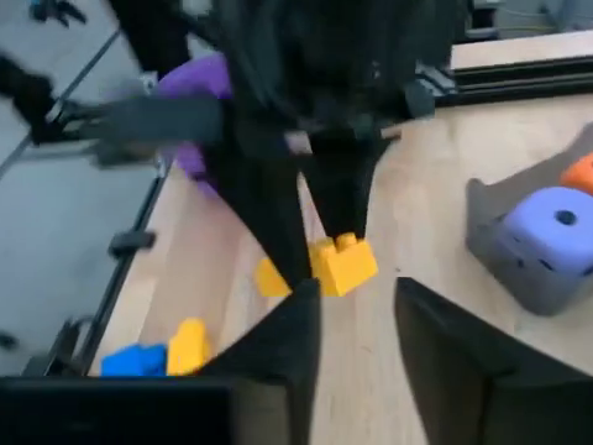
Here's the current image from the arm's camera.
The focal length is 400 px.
farther from lens, point (278, 331) or point (316, 51): point (316, 51)
farther from lens, point (416, 125) or point (372, 346): point (416, 125)
point (349, 399) distance from viewpoint (mm): 355
point (372, 346) → point (517, 307) length (mm): 148
point (466, 300) depth (mm): 394
